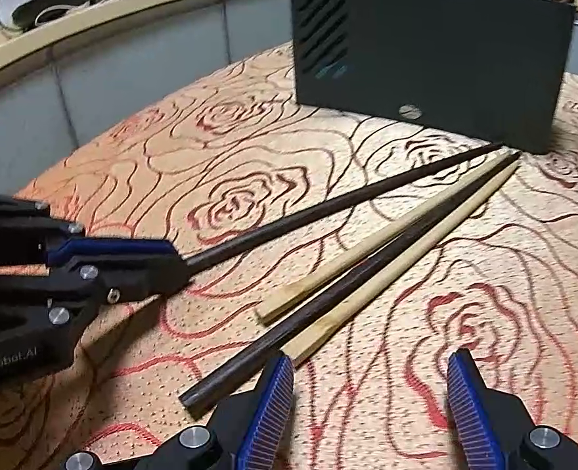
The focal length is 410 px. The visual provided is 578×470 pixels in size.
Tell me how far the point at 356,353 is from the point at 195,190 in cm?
14.8

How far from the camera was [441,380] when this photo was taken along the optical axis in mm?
127

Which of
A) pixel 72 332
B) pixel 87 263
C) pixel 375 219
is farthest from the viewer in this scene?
pixel 375 219

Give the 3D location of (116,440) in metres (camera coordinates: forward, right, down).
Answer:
(0.122, -0.065, 0.070)

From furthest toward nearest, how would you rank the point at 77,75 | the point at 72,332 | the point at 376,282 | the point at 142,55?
the point at 142,55
the point at 77,75
the point at 376,282
the point at 72,332

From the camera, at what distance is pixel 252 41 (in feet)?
3.16

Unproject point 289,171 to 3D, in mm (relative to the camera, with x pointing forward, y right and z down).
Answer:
(247, 0, -39)

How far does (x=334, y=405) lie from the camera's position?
12.6cm

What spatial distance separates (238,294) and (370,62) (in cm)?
20.3

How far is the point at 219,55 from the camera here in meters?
0.89

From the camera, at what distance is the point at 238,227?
0.680 feet

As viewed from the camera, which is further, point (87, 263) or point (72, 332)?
point (87, 263)

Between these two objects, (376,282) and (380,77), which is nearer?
(376,282)

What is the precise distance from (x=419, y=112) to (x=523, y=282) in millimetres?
170

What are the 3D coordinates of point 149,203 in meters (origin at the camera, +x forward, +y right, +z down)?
(0.237, -0.086, -0.020)

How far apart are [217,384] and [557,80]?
26.2 cm

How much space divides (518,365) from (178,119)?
320 millimetres

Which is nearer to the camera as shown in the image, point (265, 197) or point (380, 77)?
point (265, 197)

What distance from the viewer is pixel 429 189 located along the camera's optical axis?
21.8cm

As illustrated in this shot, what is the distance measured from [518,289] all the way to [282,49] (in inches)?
18.52

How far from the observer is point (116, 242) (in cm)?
16.3

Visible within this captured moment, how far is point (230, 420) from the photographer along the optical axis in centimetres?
8.9

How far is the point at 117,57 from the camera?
0.68 metres
